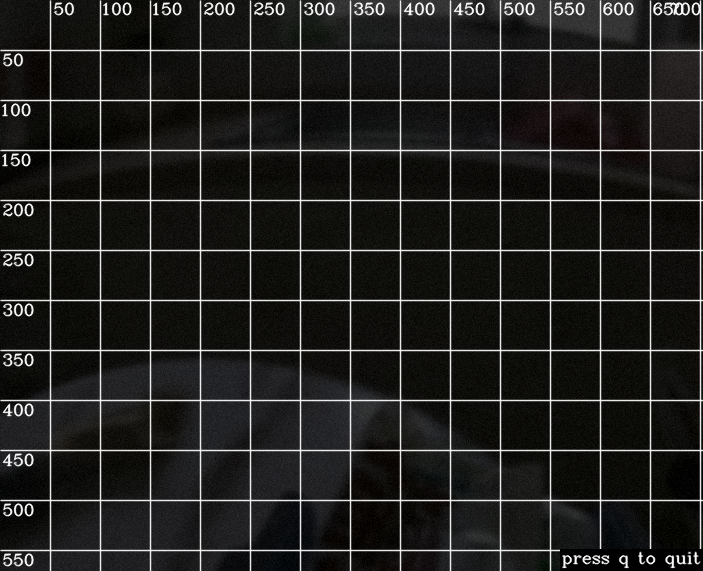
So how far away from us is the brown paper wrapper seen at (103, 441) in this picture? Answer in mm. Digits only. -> 322
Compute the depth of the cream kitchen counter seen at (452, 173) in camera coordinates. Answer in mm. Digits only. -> 671
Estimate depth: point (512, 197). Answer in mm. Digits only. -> 666
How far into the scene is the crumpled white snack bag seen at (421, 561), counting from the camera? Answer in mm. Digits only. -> 89
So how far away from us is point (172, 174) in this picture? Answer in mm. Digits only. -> 775
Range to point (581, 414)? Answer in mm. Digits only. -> 815
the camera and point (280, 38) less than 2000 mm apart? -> yes
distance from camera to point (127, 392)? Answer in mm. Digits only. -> 396
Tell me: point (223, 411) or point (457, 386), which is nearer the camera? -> point (223, 411)
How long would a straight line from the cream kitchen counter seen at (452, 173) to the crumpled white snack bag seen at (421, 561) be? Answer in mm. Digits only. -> 633
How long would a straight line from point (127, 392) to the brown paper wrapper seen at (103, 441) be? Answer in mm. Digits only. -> 77
